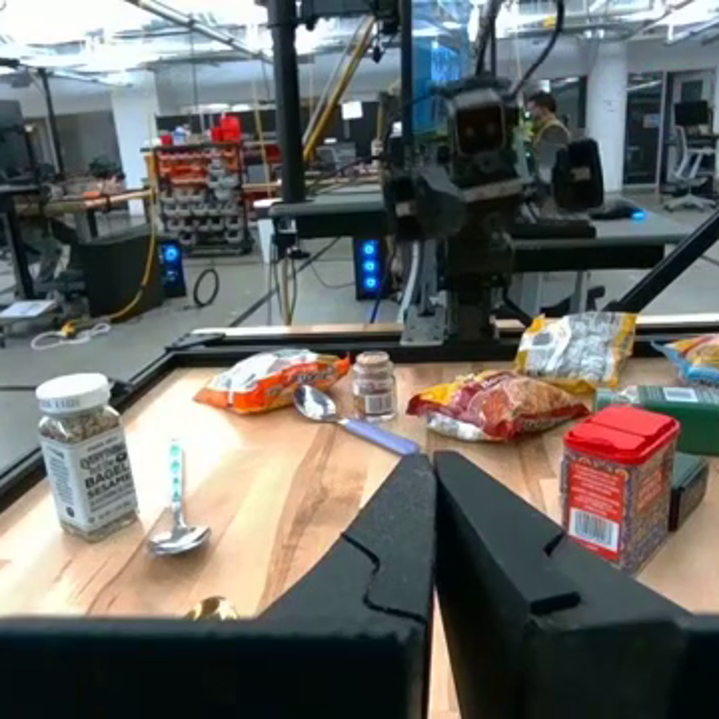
Could you work out the 3D offset from the gripper's fingertips to the small spice jar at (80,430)? Three numbers please, in millimetres, along the camera axes: x right, y down, z forward.
Answer:
(-202, 24, 318)
the fingertips are the origin. camera axes are x right, y down, z forward. where is the lid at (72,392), in millimetres?
Answer:
(-205, -1, 315)
